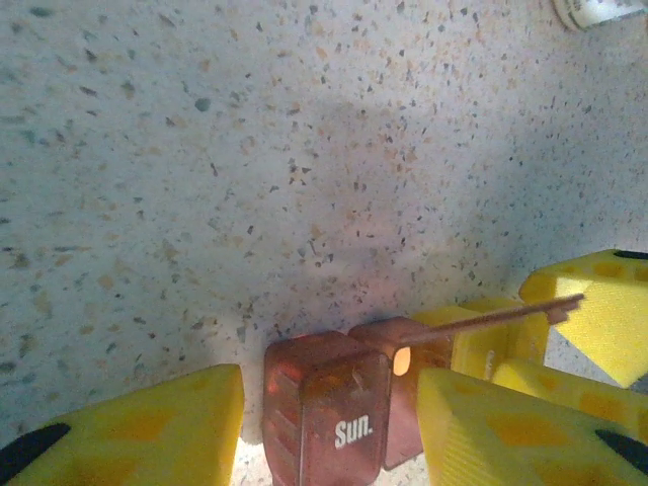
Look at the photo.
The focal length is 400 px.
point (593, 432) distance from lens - 6 cm
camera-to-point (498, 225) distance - 17 cm
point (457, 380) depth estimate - 8 cm
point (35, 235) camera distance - 7 cm
